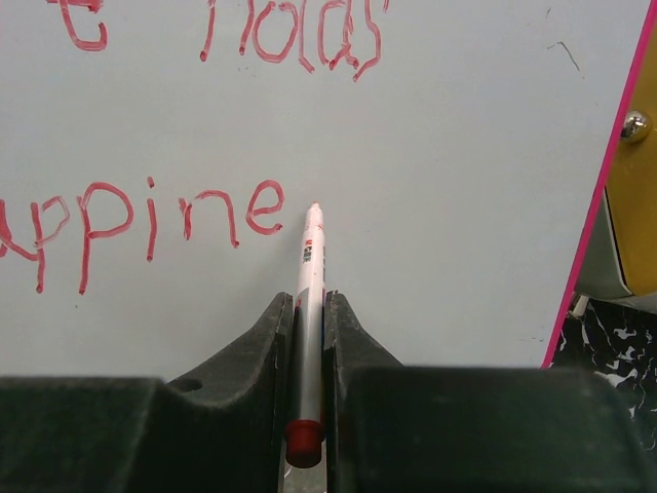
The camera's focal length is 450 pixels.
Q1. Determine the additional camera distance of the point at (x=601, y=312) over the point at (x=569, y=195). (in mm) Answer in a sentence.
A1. Compared with the point at (x=569, y=195), the point at (x=601, y=312) is farther from the lens by 131 mm.

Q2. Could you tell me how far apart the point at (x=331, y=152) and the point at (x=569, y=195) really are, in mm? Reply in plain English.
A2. Straight-line distance, the point at (x=331, y=152) to the point at (x=569, y=195): 142 mm.

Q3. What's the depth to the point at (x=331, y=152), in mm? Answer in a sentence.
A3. The point at (x=331, y=152) sits 215 mm from the camera.

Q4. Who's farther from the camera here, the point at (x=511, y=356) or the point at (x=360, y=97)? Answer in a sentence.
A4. Comparing the point at (x=360, y=97) and the point at (x=511, y=356), the more distant object is the point at (x=511, y=356).

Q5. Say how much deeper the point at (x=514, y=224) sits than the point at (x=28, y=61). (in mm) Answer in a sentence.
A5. From the camera, the point at (x=514, y=224) is more distant than the point at (x=28, y=61) by 77 mm.

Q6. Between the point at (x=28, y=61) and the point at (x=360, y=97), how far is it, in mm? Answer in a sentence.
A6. A straight line from the point at (x=360, y=97) to the point at (x=28, y=61) would be 137 mm long.

